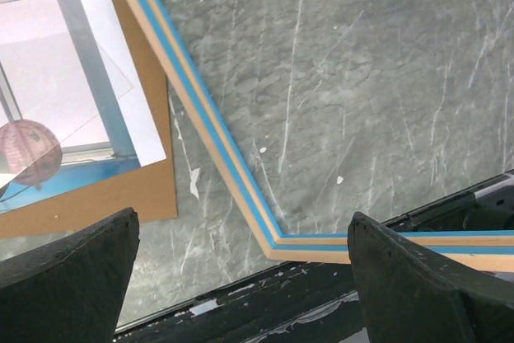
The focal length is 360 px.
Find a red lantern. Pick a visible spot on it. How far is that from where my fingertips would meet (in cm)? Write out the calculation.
Where the fingertips would meet: at (243, 216), depth ≈ 14.9 cm
Red lantern: at (26, 143), depth ≈ 32.2 cm
Ahead = object depth − fingertip depth = 32.2 − 14.9 = 17.3 cm
Right of the fingertips ≈ -20.5 cm
Down from the fingertips ≈ -4.6 cm
Total distance = √(ahead² + right² + down²) = √(17.3² + (-20.5)² + (-4.6)²) = 27.2 cm
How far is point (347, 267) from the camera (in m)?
0.449
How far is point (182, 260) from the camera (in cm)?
38.0
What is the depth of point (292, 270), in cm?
42.3
